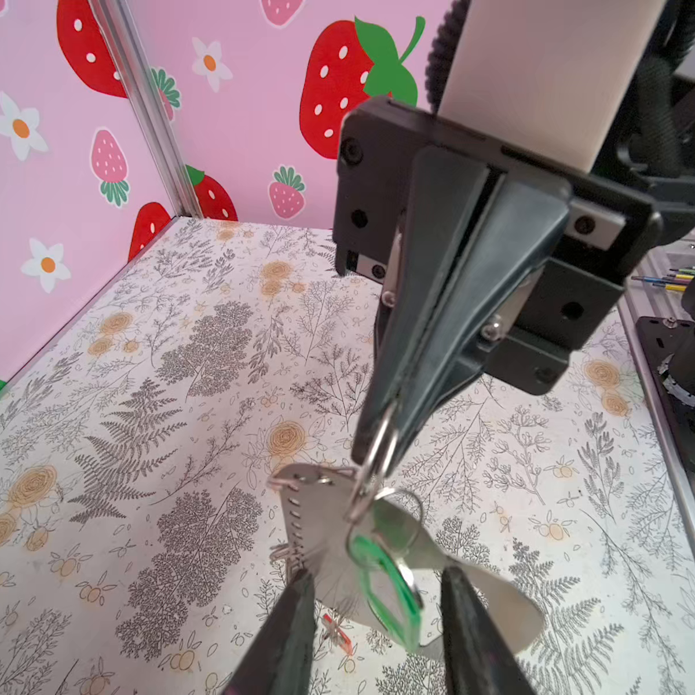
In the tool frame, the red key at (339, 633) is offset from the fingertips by 2.8 cm left, 20.9 cm down and 11.5 cm forward.
